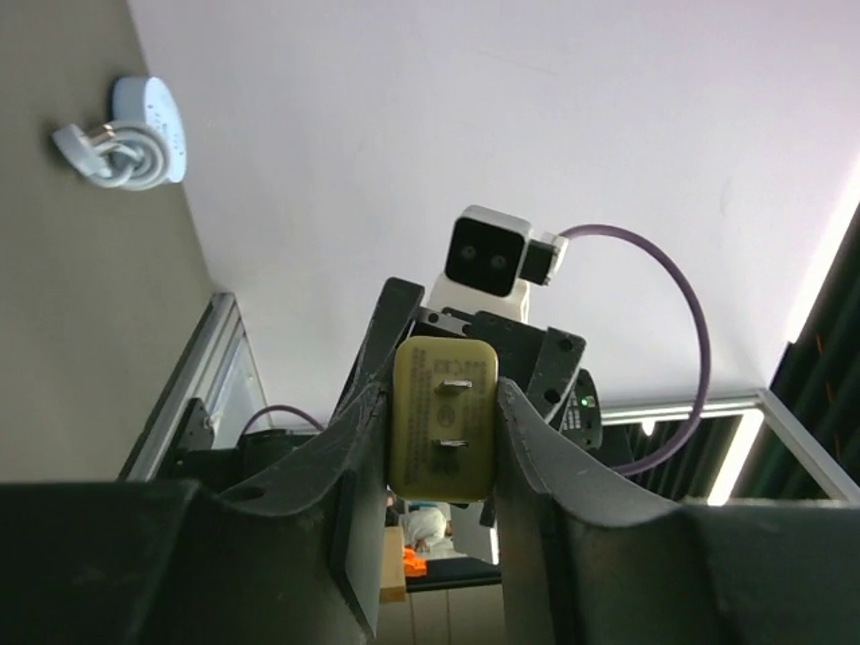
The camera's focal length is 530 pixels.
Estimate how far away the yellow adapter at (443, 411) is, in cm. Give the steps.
Actual size ≈ 4.1 cm
Edges: (439, 501), (447, 337)
Apparent size = √((447 - 439)² + (501 - 337)²) = 164 px
Depth = focal length × actual size / apparent size = 530 × 4.1 / 164 = 13.2 cm
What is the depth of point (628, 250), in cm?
77.4
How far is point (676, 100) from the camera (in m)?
0.67
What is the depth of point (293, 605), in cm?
6.4
